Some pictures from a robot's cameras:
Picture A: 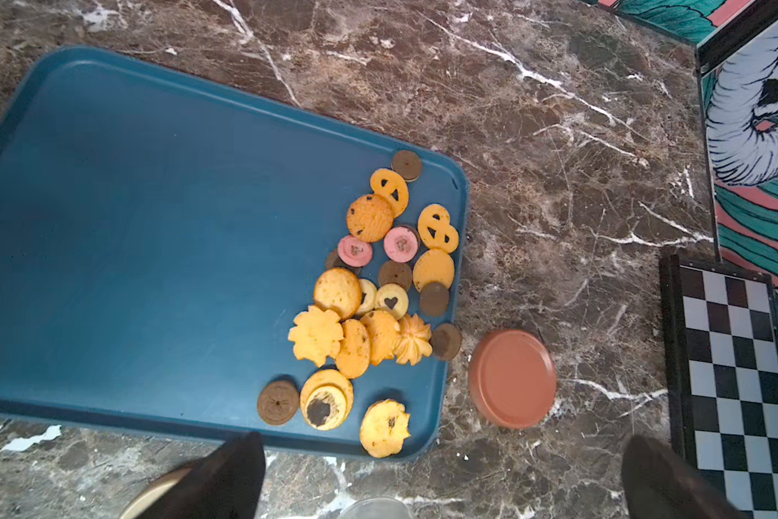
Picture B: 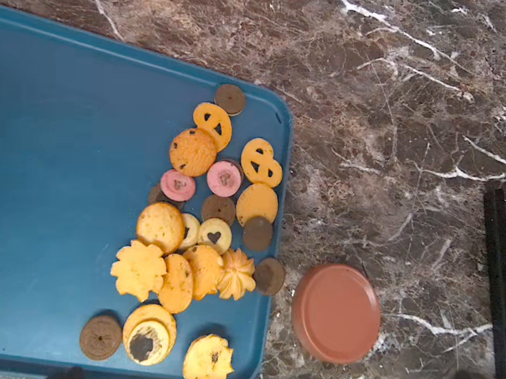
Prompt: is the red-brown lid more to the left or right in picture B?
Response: right

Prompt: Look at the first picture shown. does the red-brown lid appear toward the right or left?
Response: right

